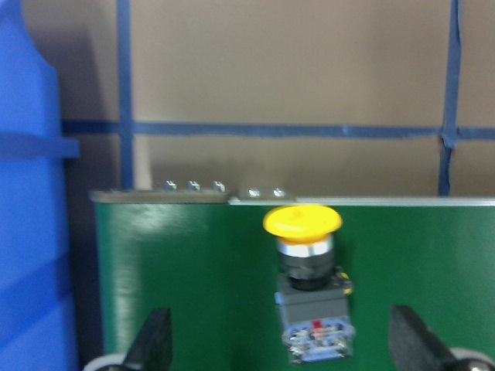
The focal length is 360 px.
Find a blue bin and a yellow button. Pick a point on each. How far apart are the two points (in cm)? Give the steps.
Blue bin: pixel (36, 307), depth ≈ 22.6 cm
Yellow button: pixel (298, 223), depth ≈ 19.7 cm
Gap in the image plane ≈ 17.1 cm
Depth gap = 22.6 - 19.7 = 2.9 cm
Total distance = sqrt(gap in the image plane^2 + depth gap^2) = sqrt(17.1^2 + 2.9^2) = 17.3 cm
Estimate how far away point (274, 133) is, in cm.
27.4
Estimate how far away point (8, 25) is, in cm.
19.9
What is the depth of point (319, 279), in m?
0.201
